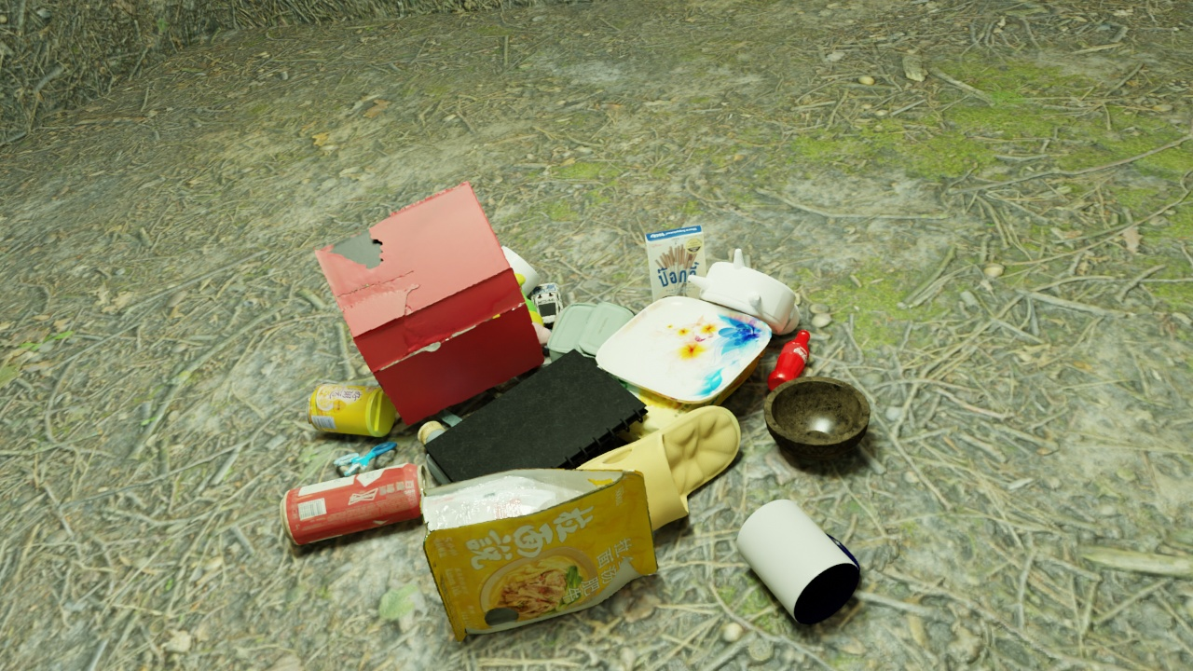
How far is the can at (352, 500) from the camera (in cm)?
102.2
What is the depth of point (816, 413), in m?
0.992
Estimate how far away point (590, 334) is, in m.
1.183
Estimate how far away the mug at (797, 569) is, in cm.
86.4
